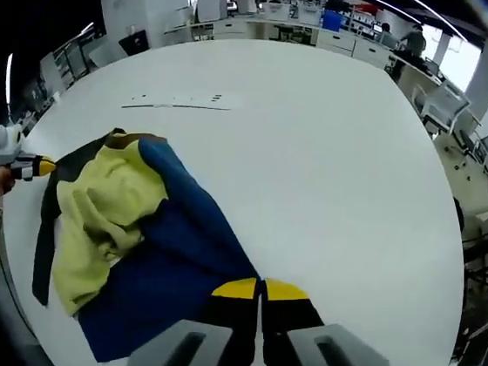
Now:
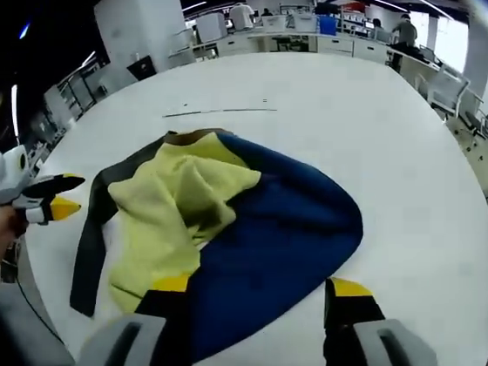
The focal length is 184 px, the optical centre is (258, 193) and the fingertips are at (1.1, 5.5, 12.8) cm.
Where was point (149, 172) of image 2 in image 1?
[88, 175]
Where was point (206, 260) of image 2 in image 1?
[114, 278]
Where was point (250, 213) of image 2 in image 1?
[150, 239]
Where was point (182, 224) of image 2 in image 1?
[90, 242]
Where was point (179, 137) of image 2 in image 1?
[116, 139]
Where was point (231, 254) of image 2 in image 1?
[131, 277]
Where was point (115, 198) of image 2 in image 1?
[58, 201]
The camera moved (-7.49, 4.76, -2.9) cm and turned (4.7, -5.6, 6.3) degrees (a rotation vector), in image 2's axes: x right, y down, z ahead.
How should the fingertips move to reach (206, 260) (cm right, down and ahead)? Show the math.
Match in image 1: (114, 278)
Lens distortion: too large to triangulate
Depth ≈ 16.4 cm
Right of the camera ≈ -4.9 cm
Down from the camera ≈ 6.4 cm
From the fingertips = (right, down, depth) - fingertips = (-4.9, 6.4, 16.4) - (1.1, 5.5, 12.8) = (-6.0, 0.9, 3.6) cm
Is that point where the fingertips would close? no
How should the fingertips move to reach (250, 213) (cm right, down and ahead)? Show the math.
Match in image 1: (150, 239)
Lens distortion: too large to triangulate
Depth ≈ 18.2 cm
Right of the camera = (x - centre x) * depth / focal length = (250 - 258) * 18.2 / 184 = -0.8 cm
Down from the camera = (y - centre y) * depth / focal length = (213 - 193) * 18.2 / 184 = 2.0 cm
From the fingertips = (right, down, depth) - fingertips = (-0.8, 2.0, 18.2) - (1.1, 5.5, 12.8) = (-1.9, -3.5, 5.4) cm
Is that point where the fingertips would close? no
